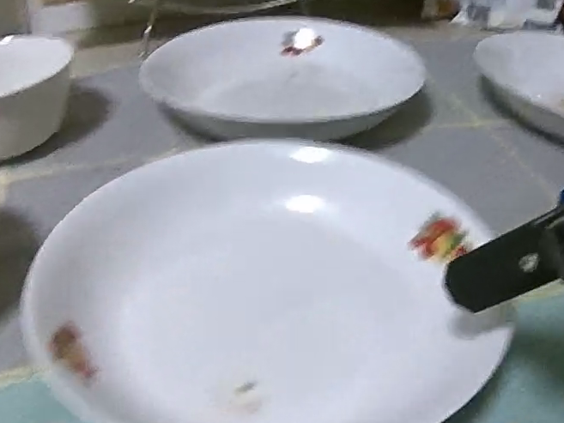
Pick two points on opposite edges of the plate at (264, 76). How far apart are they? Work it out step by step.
Physical size: about 18.0 cm
Edge pixels: (140, 75), (425, 80)
Size in pixels = sqrt((425 - 140)^2 + (80 - 75)^2) = 285 px
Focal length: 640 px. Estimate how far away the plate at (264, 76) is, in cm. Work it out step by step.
Distance = focal length * physical size / size in pixels = 640 * 18.0 / 285 = 40.4 cm
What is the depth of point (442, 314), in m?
0.251
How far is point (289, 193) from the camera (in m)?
0.300
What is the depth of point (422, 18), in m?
0.570
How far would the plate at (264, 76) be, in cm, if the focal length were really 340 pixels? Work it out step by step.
Distance = focal length * physical size / size in pixels = 340 * 18.0 / 285 = 21.5 cm
